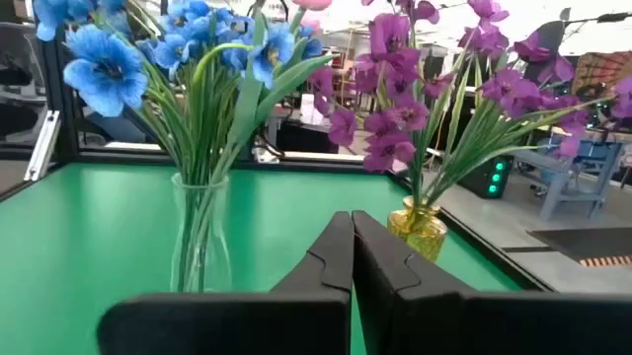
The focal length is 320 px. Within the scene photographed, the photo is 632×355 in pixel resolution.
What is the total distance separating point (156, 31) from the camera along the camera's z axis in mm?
248

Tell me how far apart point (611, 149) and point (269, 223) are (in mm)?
3829

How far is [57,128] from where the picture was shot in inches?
24.42

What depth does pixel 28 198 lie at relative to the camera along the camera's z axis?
0.494m

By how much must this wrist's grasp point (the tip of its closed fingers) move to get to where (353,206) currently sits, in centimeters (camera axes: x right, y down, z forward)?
(6.3, 4.1, 49.5)

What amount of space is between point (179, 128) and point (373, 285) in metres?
0.208

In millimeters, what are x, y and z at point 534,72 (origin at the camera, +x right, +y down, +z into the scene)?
(194, -91, 279)

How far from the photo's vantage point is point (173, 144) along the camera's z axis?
0.251 meters

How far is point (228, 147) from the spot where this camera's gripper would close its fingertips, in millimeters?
162

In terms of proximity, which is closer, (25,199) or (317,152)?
(25,199)

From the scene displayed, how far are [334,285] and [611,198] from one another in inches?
201.93

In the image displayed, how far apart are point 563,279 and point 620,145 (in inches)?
72.58

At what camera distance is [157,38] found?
239 millimetres

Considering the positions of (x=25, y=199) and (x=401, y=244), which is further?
(x=25, y=199)

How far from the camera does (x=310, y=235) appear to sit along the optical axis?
0.485m

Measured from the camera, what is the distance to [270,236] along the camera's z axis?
0.469 metres

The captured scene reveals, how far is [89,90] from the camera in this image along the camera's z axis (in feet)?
0.403

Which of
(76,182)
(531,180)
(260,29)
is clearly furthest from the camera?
(531,180)

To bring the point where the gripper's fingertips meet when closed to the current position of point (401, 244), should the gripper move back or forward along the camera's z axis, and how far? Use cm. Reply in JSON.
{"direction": "back", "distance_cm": 3.0}

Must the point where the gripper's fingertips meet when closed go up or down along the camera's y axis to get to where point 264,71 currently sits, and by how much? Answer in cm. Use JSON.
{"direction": "up", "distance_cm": 7.0}

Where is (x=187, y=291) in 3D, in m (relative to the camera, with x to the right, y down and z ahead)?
(-0.110, 0.101, 0.275)

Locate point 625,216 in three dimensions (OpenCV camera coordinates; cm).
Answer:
(318.8, 42.4, 324.5)

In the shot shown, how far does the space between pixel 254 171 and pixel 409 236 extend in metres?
0.435

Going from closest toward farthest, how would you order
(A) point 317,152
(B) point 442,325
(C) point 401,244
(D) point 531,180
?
(B) point 442,325 → (C) point 401,244 → (A) point 317,152 → (D) point 531,180

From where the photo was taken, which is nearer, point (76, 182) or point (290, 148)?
point (76, 182)

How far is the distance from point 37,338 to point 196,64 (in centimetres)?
26.6

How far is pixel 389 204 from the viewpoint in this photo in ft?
2.083
